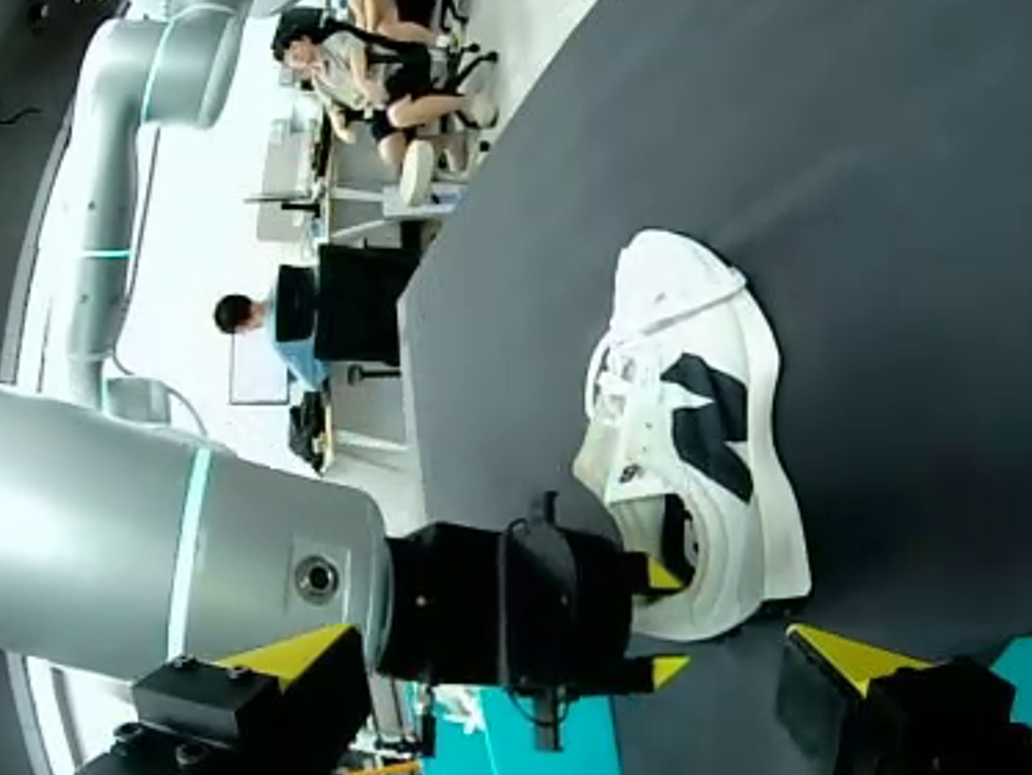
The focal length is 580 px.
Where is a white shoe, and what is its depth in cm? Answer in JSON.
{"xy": [685, 362], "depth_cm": 36.6}
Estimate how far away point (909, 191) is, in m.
0.275
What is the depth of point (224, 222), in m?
3.104
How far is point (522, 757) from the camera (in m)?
0.495
